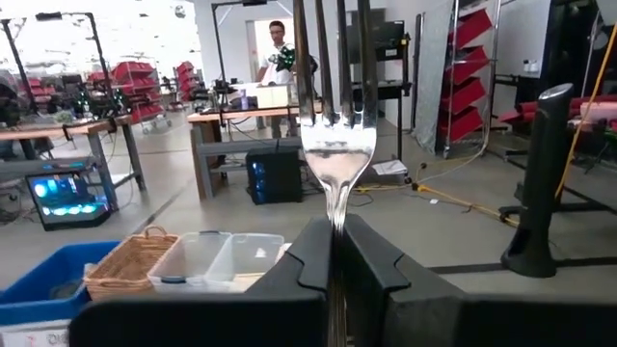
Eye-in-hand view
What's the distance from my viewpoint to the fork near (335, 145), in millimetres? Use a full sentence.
Along the camera's viewing axis, the fork near (335, 145) is 107mm out.

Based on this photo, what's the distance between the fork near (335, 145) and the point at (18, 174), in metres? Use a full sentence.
The 3D distance between the fork near (335, 145) and the point at (18, 174) comes to 3.561m.

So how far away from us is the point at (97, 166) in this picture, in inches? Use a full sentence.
The estimated depth of the point at (97, 166) from the camera is 110.6in.

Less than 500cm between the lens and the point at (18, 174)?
yep

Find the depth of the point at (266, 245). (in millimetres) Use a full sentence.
The camera is separated from the point at (266, 245) by 1856mm.

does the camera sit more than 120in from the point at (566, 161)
nope

